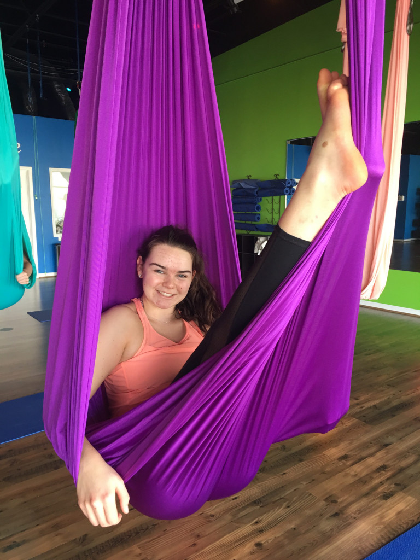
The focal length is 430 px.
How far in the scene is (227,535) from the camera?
135cm

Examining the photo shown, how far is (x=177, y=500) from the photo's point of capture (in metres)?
0.95

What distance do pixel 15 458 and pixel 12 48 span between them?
536 centimetres

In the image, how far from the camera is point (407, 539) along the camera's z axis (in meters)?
1.31

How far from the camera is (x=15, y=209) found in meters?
2.54

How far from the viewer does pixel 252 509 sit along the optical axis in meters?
1.47

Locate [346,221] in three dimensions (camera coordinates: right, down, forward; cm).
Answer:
(32, -14, 100)

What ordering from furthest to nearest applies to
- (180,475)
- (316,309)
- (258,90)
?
(258,90) > (316,309) > (180,475)

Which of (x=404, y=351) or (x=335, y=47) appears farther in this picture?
(x=335, y=47)

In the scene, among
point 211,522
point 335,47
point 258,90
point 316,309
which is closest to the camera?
point 316,309

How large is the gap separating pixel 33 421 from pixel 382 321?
119 inches

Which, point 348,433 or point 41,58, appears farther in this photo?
point 41,58

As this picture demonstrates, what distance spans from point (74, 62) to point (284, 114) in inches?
122

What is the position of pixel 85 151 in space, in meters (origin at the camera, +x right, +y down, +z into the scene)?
(-0.26, -0.27, 0.91)

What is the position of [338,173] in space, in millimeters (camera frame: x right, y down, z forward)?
(272, -225, 908)

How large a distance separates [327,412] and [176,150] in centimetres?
97

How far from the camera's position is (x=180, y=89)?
1.41 meters

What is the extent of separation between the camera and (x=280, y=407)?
1.19 m

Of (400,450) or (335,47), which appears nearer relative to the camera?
(400,450)

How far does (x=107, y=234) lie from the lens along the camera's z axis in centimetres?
85

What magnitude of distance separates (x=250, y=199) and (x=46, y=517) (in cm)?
433

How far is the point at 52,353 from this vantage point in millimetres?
989

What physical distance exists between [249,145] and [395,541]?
16.1 ft
